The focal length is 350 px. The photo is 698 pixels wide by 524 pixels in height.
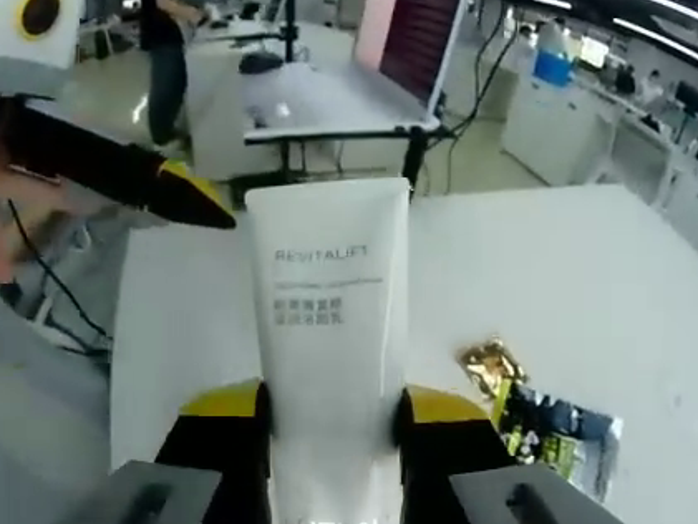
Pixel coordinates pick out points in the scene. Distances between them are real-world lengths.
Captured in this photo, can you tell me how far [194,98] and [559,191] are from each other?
1.688 m

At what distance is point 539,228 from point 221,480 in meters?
0.604

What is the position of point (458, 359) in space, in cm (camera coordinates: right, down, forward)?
(10.9, 9.8, 33.1)

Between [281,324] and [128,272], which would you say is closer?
[281,324]

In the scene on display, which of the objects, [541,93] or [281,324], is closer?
[281,324]

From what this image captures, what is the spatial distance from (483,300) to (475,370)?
104mm

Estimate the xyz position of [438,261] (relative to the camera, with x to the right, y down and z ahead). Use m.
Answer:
(0.115, 0.000, 0.443)

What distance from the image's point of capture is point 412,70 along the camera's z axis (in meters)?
0.452

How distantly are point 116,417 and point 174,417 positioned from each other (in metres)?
0.055

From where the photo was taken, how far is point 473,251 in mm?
469

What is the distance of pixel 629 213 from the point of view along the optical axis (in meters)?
0.660

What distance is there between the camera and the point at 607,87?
12.038ft

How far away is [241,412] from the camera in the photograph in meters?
0.088

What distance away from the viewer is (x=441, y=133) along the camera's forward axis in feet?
1.557

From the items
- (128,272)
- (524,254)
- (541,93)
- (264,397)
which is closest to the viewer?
(264,397)

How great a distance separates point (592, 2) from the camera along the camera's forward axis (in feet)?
10.186

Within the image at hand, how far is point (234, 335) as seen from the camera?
1.051ft

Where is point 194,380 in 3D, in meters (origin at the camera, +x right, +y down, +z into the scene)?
(-0.134, 0.107, 0.277)

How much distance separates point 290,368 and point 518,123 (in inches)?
116.63

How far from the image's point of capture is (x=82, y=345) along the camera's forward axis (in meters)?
0.268

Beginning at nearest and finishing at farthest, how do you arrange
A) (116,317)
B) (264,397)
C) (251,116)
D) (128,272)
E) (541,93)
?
(264,397) → (116,317) → (128,272) → (251,116) → (541,93)

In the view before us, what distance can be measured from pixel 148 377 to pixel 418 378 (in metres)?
0.247

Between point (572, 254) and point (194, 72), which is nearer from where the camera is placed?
point (572, 254)
